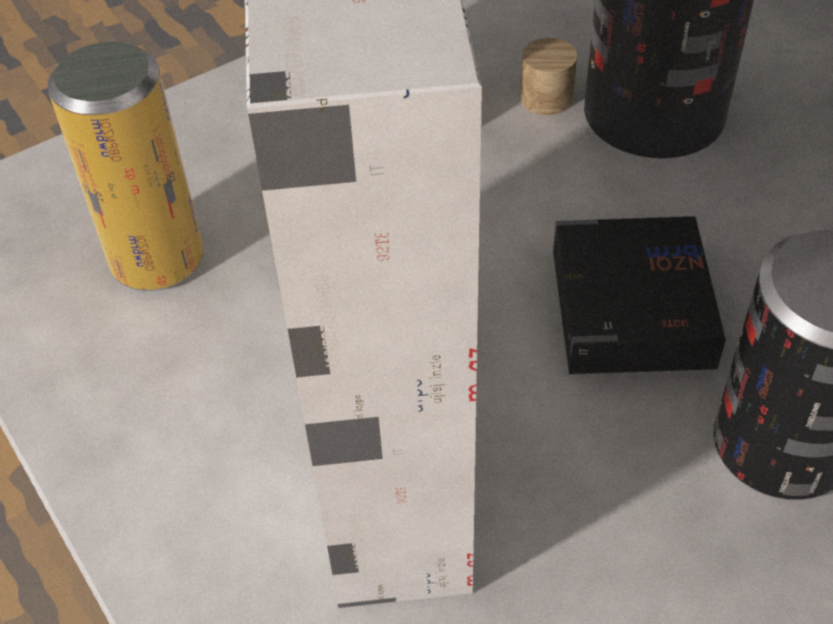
Q: what is distance of the can located at [127, 163] to the camera
In inches, please. Digits only.
A: 22.2
Q: Could you tell me how far apart the cylinder located at [547, 75] and the can located at [127, 163] really are (inches)? Digits only.
A: 10.6
Q: Distance of the cylinder located at [547, 75] from the lens (inches)? Digits only.
A: 27.6
Q: what is the distance from camera to point [514, 42] minus the distance to the box located at [377, 273]
In inches, please. Digits only.
A: 16.7
Q: Nearer to camera: point [172, 189], or point [345, 432]?
A: point [345, 432]
Q: Find the distance between point [64, 205] and the camera. In inches, please. Digits only.
A: 27.0
Q: Give me the range from the camera to point [829, 573]. In inches, please. Digits only.
A: 20.5
